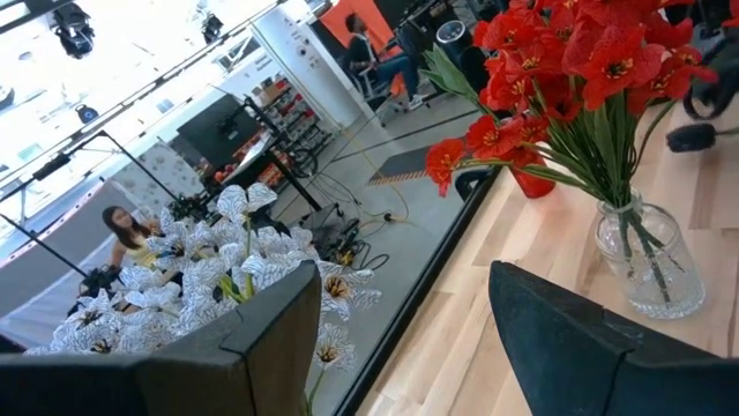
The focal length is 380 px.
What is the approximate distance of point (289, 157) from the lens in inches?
142.32

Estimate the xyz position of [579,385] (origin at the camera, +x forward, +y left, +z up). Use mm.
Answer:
(67, -37, -32)

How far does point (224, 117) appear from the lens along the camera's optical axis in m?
3.175

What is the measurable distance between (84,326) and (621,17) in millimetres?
341

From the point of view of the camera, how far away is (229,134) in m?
3.196

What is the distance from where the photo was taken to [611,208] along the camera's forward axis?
0.316 meters

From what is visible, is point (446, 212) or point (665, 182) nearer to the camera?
point (665, 182)

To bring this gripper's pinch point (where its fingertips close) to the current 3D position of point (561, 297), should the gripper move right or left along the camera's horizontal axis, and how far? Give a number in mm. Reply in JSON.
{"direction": "right", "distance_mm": 30}

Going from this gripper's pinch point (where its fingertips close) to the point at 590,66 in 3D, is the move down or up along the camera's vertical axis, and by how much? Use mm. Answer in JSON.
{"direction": "up", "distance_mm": 98}

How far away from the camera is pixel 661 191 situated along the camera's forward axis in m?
0.457

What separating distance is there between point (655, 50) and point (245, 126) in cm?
343.2

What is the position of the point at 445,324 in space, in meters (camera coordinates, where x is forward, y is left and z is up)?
(0.523, -0.101, -0.158)

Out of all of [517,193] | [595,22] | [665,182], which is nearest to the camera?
[595,22]

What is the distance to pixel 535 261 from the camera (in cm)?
50.3

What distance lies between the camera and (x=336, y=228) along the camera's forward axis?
136.36 inches

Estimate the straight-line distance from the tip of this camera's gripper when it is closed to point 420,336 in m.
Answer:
0.457

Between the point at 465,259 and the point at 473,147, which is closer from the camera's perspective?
the point at 473,147

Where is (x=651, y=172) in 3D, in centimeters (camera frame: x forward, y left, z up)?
(48.8, -36.7, 5.1)

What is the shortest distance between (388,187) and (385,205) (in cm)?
31.7

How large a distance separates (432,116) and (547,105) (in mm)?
4246

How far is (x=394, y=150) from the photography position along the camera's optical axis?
4.262 meters

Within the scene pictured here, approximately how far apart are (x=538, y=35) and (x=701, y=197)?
1.115 ft

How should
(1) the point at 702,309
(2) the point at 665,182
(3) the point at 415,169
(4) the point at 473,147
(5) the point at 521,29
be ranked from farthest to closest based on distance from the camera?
1. (3) the point at 415,169
2. (2) the point at 665,182
3. (1) the point at 702,309
4. (4) the point at 473,147
5. (5) the point at 521,29

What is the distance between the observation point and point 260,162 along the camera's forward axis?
3358 millimetres

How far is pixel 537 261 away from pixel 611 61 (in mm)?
353

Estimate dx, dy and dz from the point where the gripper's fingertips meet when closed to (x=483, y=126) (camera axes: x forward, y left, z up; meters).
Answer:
(0.162, -0.070, 0.081)

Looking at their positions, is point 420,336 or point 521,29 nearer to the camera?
point 521,29
